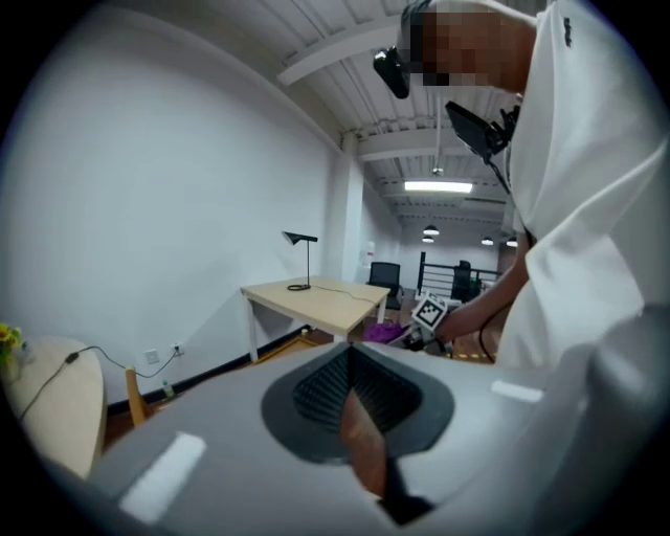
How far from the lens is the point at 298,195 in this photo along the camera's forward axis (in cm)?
157.5

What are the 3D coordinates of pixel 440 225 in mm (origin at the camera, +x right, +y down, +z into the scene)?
(3530, -1416, 4832)

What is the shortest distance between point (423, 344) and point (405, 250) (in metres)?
5.454

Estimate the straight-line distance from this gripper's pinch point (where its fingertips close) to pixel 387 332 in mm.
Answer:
339

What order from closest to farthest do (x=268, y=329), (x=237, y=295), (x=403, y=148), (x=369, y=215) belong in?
(x=237, y=295) → (x=268, y=329) → (x=403, y=148) → (x=369, y=215)

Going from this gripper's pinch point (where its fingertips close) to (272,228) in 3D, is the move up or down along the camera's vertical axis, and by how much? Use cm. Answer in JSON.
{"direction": "up", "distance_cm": 39.8}

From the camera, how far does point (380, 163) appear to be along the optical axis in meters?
2.840

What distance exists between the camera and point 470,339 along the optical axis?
5.596ft

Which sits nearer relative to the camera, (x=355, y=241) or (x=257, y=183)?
(x=257, y=183)

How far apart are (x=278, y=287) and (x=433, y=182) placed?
273.9 cm

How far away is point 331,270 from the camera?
7.108ft

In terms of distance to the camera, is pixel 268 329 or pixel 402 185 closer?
pixel 268 329

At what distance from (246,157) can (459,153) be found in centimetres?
249.7

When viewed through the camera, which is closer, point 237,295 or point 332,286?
point 237,295

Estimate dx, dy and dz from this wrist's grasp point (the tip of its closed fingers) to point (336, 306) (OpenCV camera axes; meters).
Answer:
(-0.019, 0.197, 0.861)

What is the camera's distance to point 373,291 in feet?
4.514

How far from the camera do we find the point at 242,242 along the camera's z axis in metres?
1.127

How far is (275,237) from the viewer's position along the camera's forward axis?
4.610 ft

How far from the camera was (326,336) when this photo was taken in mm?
1850

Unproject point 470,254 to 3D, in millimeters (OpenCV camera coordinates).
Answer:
(4494, -389, 4442)

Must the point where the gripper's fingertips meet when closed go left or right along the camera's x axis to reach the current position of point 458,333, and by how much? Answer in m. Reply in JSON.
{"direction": "right", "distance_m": 0.287}

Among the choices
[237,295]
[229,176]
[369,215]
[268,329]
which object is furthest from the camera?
[369,215]

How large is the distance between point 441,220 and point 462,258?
58.62 inches

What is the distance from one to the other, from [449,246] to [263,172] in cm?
573.0

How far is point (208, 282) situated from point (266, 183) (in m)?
0.930

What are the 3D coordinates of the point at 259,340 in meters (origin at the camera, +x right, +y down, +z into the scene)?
(-0.750, 0.707, 1.322)

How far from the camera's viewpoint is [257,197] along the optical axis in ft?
3.839
